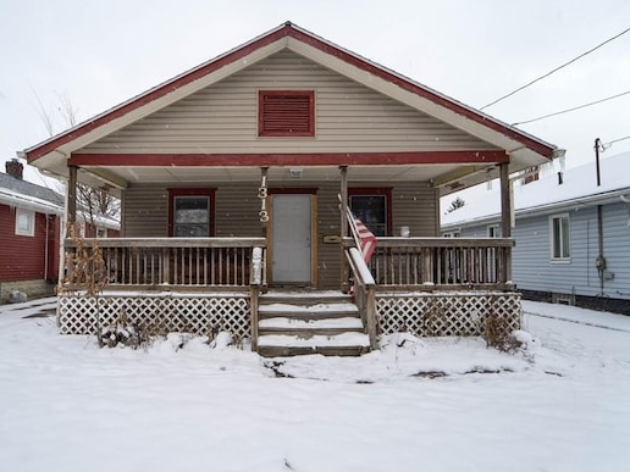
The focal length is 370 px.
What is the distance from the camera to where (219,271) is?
6.85 meters

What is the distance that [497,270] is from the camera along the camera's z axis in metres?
7.22

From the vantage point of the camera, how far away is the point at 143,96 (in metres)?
6.93

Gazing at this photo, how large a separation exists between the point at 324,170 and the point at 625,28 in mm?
9909

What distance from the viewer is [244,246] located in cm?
684

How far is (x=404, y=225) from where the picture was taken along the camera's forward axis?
32.1 feet

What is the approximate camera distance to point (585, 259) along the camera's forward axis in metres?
12.0

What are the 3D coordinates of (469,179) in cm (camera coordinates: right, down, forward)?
(387, -140, 957)

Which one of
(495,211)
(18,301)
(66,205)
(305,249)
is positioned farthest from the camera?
(495,211)

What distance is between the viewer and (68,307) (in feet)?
21.6

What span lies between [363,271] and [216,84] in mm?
4755

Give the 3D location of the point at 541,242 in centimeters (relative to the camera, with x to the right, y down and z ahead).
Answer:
(828, 24, 1400)

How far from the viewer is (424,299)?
6.90m

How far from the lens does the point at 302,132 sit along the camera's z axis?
7522 mm

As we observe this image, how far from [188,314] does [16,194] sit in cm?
1093

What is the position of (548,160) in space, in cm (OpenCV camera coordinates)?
(457, -147, 754)

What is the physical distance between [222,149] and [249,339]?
12.1ft

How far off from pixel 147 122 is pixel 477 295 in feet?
23.4

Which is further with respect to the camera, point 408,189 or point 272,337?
point 408,189

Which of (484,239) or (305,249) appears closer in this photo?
(484,239)

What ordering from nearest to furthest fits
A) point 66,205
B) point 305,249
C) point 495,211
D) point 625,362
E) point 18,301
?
point 625,362 < point 66,205 < point 305,249 < point 18,301 < point 495,211

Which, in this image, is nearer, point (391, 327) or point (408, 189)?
point (391, 327)

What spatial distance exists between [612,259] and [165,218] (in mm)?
12575
